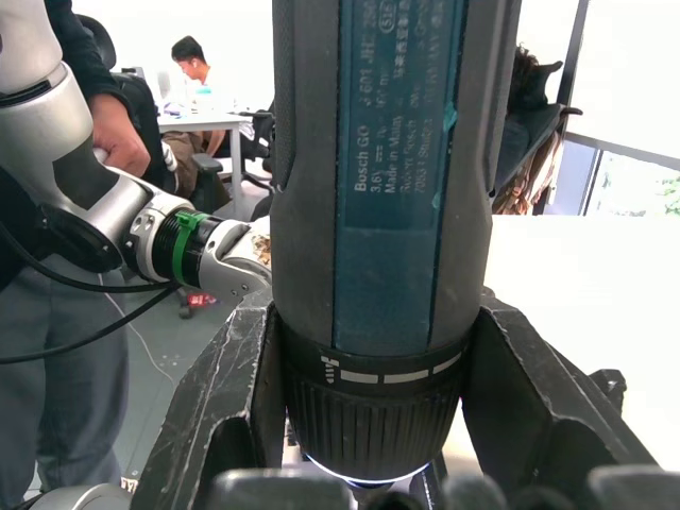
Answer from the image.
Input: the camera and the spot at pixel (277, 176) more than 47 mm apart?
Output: Yes.
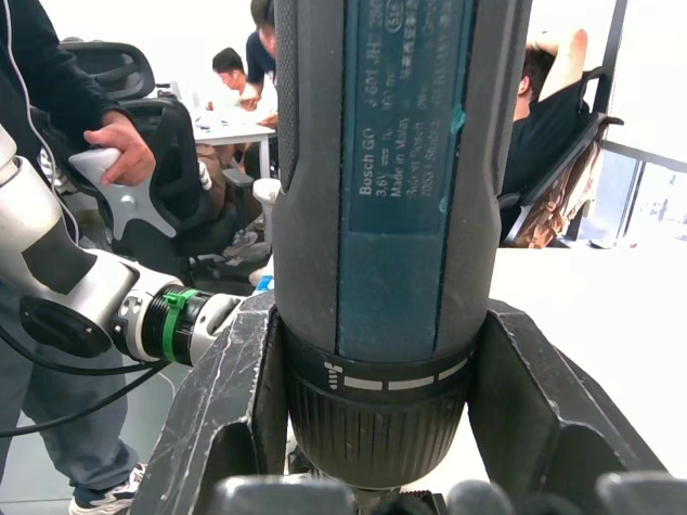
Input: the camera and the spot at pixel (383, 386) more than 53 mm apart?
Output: Yes.
